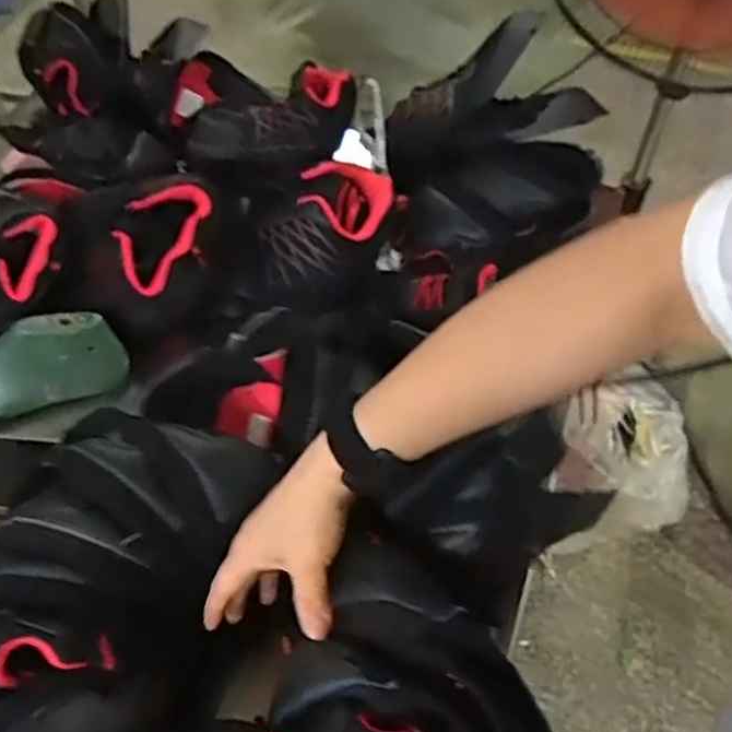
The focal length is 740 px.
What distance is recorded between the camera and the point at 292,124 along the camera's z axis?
83.7cm

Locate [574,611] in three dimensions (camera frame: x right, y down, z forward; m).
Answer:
(0.407, 0.483, 1.373)

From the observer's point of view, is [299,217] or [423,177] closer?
[299,217]

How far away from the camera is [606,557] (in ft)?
4.733

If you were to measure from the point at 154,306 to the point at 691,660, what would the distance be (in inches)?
45.43

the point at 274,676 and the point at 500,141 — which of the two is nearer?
the point at 274,676

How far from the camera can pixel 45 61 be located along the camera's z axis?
2.985 feet

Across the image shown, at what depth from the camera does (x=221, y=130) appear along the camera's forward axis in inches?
35.19

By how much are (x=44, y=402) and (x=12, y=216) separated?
186 mm

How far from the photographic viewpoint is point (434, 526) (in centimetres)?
48.6

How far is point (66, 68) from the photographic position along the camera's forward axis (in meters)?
0.906

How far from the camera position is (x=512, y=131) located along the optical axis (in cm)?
83.9

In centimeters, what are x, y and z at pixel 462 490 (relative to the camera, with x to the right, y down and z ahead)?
(6.5, 8.6, 48.8)

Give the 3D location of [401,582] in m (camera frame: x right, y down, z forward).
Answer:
(0.022, 0.135, 0.435)

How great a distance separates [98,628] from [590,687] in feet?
3.621

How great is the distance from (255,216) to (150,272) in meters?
0.154

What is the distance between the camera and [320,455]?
0.448 m

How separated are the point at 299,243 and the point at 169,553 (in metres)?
0.388

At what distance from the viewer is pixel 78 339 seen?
2.288 feet

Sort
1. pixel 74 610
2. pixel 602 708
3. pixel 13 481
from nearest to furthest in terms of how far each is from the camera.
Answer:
pixel 74 610, pixel 13 481, pixel 602 708

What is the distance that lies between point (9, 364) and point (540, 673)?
105.1 cm

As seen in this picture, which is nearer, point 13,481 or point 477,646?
point 477,646

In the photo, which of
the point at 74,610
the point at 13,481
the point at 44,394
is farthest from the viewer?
the point at 13,481
